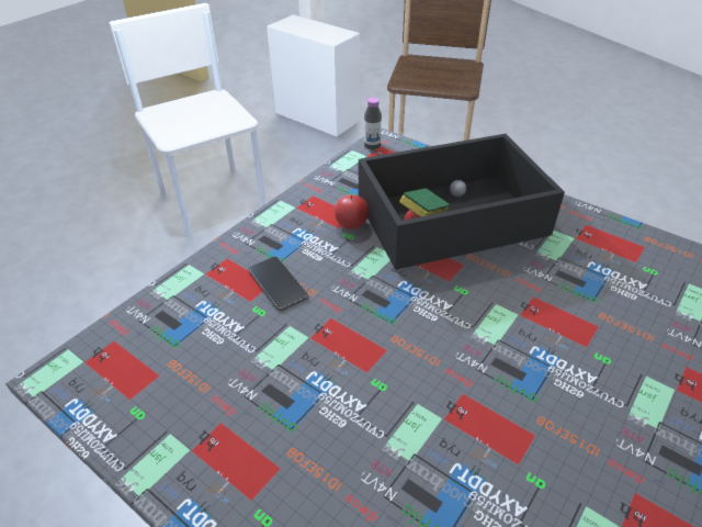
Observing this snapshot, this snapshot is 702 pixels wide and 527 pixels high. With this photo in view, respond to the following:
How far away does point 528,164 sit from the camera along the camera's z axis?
4.283 feet

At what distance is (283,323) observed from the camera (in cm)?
110.5

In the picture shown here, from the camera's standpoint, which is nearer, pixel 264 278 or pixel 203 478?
pixel 203 478

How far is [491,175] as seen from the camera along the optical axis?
1.46 m

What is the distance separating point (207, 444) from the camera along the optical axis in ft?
3.00

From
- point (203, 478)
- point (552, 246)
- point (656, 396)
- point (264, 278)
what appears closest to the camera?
point (203, 478)

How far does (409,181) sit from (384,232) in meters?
0.22

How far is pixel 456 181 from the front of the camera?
138.3 cm

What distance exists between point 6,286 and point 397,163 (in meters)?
1.92

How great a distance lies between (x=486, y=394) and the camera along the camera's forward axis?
980 millimetres

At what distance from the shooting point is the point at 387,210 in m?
1.18

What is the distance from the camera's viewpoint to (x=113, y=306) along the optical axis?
2304 mm

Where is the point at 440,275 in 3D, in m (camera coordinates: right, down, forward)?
(0.189, 0.024, 1.201)

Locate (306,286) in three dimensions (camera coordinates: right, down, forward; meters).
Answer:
(-0.092, 0.047, 1.180)

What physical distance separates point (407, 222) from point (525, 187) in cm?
36.7

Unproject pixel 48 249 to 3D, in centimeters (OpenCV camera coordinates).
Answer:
(-136.5, -6.2, 256.9)

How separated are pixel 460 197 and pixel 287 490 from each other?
82.7cm

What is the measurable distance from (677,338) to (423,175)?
25.50 inches

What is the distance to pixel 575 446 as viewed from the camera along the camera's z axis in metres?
0.91

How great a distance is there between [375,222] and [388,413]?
47.7cm

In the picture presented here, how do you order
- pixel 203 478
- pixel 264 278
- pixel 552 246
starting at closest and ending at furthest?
pixel 203 478
pixel 264 278
pixel 552 246
